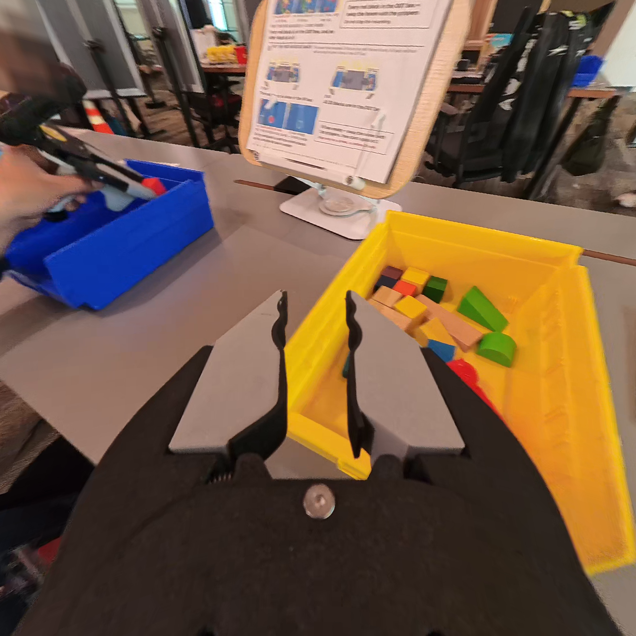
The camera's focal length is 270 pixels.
- Okay, the surface at x=386, y=23 versus the surface at x=603, y=126: which one's closer to the camera?
- the surface at x=386, y=23
- is the surface at x=128, y=7 nearer to camera compared to the surface at x=377, y=243
True or false?
- false
- Farther one, the surface at x=341, y=66 or the surface at x=629, y=408?
- the surface at x=341, y=66
- If you measured straight from the surface at x=377, y=243 to the surface at x=341, y=66 with a ruler, what would you get? Answer in metres. No need to be exact.
- 0.26 m
- Estimate, in the real 3D scene, the distance from the surface at x=386, y=23 to the surface at x=236, y=131. Answer in metres. No need to be exact.
- 4.16 m
- What distance separates the surface at x=236, y=131 from the camera? Answer in metres. No need to be exact.
- 3.66 m
